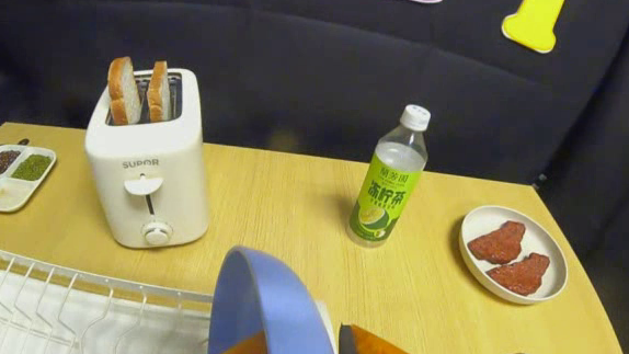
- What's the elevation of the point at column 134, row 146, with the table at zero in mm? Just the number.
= 156
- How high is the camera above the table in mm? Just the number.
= 346
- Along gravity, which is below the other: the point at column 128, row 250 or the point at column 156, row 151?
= point at column 128, row 250
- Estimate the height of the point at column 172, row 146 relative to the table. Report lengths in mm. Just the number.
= 154
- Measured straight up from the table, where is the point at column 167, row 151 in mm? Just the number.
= 150
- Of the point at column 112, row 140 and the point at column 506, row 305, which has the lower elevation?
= point at column 506, row 305
